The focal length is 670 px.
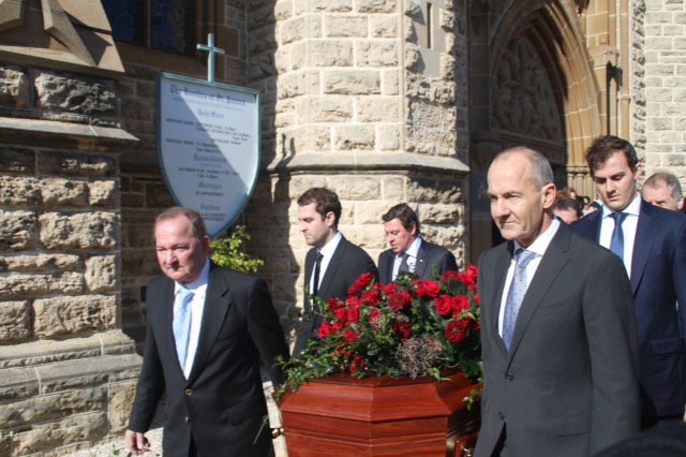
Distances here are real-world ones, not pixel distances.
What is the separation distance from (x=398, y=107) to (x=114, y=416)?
14.2ft

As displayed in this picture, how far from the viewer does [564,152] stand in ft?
42.4

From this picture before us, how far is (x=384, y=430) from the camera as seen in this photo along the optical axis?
7.77ft

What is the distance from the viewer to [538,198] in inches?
87.5

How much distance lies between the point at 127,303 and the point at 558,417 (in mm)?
5761

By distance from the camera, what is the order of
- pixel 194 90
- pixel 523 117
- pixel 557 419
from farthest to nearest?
pixel 523 117 > pixel 194 90 > pixel 557 419

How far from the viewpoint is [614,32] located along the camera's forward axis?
13383mm

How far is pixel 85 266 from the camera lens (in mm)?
5254

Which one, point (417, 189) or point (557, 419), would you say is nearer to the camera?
point (557, 419)

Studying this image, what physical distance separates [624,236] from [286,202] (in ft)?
16.6

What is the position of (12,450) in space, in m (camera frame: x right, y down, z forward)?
(-2.32, 1.55, 4.72)

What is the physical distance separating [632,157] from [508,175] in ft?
4.21

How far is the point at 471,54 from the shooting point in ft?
33.8

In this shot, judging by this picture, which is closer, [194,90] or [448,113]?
[194,90]

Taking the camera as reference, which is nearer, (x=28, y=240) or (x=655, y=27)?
(x=28, y=240)

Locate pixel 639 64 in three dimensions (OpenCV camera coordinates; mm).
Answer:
(6232, -3437, 14141)

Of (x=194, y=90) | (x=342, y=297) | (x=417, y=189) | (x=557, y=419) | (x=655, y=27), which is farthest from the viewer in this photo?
(x=655, y=27)

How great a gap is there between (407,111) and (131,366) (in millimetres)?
4058

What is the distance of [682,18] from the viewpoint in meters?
14.3

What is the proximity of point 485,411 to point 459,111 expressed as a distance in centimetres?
659

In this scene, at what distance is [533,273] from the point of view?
7.47ft

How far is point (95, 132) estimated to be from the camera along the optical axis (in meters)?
5.22

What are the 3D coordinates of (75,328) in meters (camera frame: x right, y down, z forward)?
(-2.05, 0.77, 5.15)
